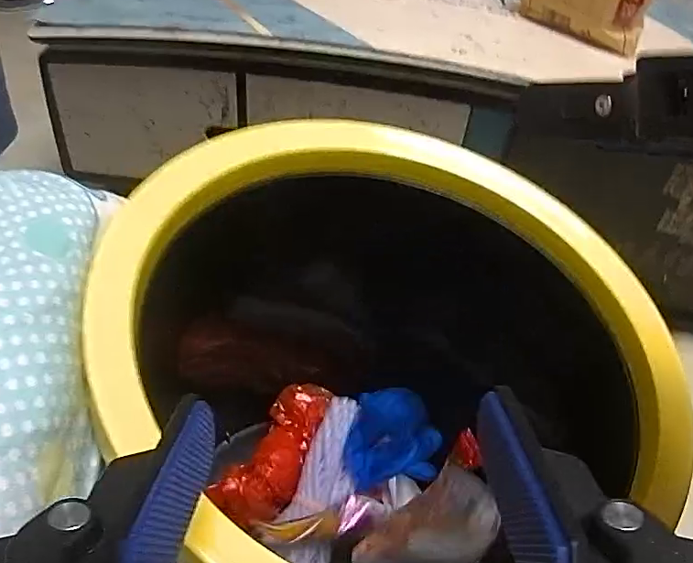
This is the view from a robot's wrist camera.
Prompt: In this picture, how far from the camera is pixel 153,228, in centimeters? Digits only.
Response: 22.2

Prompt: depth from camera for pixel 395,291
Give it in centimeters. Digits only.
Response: 36.7

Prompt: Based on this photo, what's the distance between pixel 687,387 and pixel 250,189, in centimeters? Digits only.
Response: 23.7

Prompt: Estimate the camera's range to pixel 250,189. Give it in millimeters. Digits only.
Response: 281

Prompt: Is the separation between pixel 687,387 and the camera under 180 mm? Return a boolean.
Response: False

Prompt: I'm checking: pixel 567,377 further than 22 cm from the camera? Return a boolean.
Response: True

